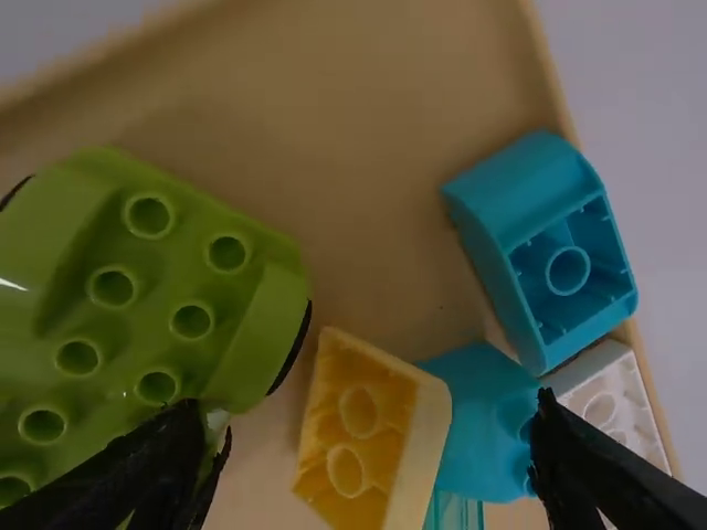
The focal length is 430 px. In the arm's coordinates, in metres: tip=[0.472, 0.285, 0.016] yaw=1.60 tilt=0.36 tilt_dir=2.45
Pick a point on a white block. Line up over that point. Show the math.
White block: at (613, 403)
Going straight down, the gripper lands at: (352, 398)
Offset right in the picture ≈ 0.089 m
Offset up in the picture ≈ -0.018 m
Picture right, in the arm's axes = (cos(yaw), sin(yaw)) = (cos(1.60), sin(1.60)) = (-0.029, 1.000)
Picture up, in the arm's axes = (-sin(yaw), cos(yaw)) = (-1.000, -0.029)
Move = offset right · picture right + offset up · picture up = 0.089 · (-0.029, 1.000) + (-0.018) · (-1.000, -0.029) = (0.015, 0.090) m
Goal = tip + move = (0.472, 0.285) + (0.015, 0.090) = (0.487, 0.375) m
Distance to move = √(0.015² + 0.090²) = 0.091 m
Lined up to begin with (within 0.02 m)? 0.091 ≥ 0.02, so no
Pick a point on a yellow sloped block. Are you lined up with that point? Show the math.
Yellow sloped block: at (370, 424)
Going straight down, the gripper lands at: (352, 398)
Offset right in the picture ≈ 0.004 m
Offset up in the picture ≈ -0.006 m
Picture right, in the arm's axes = (cos(yaw), sin(yaw)) = (cos(1.60), sin(1.60)) = (-0.029, 1.000)
Picture up, in the arm's axes = (-sin(yaw), cos(yaw)) = (-1.000, -0.029)
Move = offset right · picture right + offset up · picture up = 0.004 · (-0.029, 1.000) + (-0.006) · (-1.000, -0.029) = (0.006, 0.004) m
Goal = tip + move = (0.472, 0.285) + (0.006, 0.004) = (0.478, 0.289) m
Distance to move = √(0.006² + 0.004²) = 0.007 m
Lined up (within 0.02 m)? 0.007 < 0.02, so yes
